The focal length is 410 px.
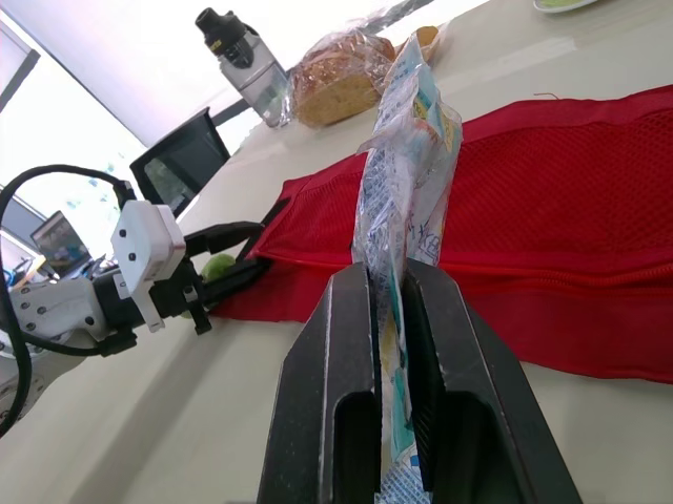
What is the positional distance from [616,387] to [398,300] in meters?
0.131

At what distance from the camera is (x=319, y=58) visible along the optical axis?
51.3 centimetres

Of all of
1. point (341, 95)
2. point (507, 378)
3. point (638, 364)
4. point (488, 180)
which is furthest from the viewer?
point (341, 95)

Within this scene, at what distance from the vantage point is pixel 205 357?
350 mm

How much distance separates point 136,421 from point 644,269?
1.230 ft

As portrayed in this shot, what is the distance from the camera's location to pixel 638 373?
0.152 metres

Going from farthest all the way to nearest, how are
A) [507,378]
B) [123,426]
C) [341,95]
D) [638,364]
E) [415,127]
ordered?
1. [341,95]
2. [123,426]
3. [638,364]
4. [415,127]
5. [507,378]

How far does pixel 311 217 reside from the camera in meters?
0.361

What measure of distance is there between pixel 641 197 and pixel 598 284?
5.1 cm

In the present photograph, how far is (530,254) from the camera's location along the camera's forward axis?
20.6 cm

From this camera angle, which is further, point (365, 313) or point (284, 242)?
point (284, 242)

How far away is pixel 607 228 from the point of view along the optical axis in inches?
7.47

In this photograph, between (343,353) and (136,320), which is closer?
(343,353)

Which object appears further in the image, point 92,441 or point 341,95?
point 341,95

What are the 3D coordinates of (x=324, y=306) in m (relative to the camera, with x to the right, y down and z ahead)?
(-0.003, 0.010, 0.075)

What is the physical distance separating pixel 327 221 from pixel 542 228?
17.4 centimetres

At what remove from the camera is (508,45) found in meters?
0.406

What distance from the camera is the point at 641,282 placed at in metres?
0.166

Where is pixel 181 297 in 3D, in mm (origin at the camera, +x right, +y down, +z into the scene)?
(-128, 36, 329)

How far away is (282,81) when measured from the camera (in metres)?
0.661

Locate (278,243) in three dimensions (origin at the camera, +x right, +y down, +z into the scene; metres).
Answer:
(-0.054, -0.009, 0.360)

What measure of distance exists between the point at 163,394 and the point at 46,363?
3.74 inches

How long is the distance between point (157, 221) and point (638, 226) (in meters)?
0.280
